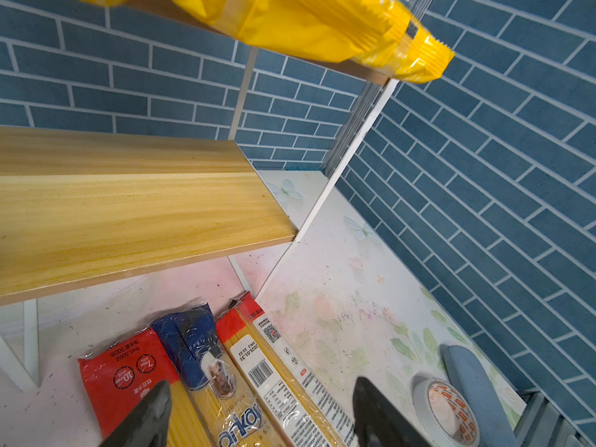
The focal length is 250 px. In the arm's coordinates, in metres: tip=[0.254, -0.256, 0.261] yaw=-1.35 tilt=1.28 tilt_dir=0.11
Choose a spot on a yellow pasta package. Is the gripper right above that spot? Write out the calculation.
Yellow pasta package: pixel (308, 413)
Where the gripper would land: below the image
Gap right in the image ~ 0.146 m
Gap up in the image ~ 0.046 m
Image right, in the arm's axes = (cos(yaw), sin(yaw)) = (cos(-1.35), sin(-1.35)) = (0.219, -0.976)
Image up, in the arm's axes = (-sin(yaw), cos(yaw)) = (0.976, 0.219)
Move = gap right * image right + gap up * image up = 0.146 * (0.219, -0.976) + 0.046 * (0.976, 0.219) = (0.077, -0.132) m
Target = tip + move = (0.254, -0.256) + (0.077, -0.132) = (0.331, -0.388) m
Length of the move = sqrt(0.077**2 + (-0.132)**2) = 0.153 m
Lined up (within 0.02 m)? 0.153 >= 0.02, so no
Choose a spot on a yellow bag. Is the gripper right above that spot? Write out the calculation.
Yellow bag: pixel (278, 27)
Where the gripper would land: below the image
Gap right in the image ~ -0.025 m
Gap up in the image ~ 0.091 m
Image right, in the arm's axes = (cos(yaw), sin(yaw)) = (cos(-1.35), sin(-1.35)) = (0.219, -0.976)
Image up, in the arm's axes = (-sin(yaw), cos(yaw)) = (0.976, 0.219)
Move = gap right * image right + gap up * image up = -0.025 * (0.219, -0.976) + 0.091 * (0.976, 0.219) = (0.083, 0.044) m
Target = tip + move = (0.254, -0.256) + (0.083, 0.044) = (0.337, -0.212) m
Length of the move = sqrt(0.083**2 + 0.044**2) = 0.094 m
Lined up (within 0.02 m)? 0.094 >= 0.02, so no
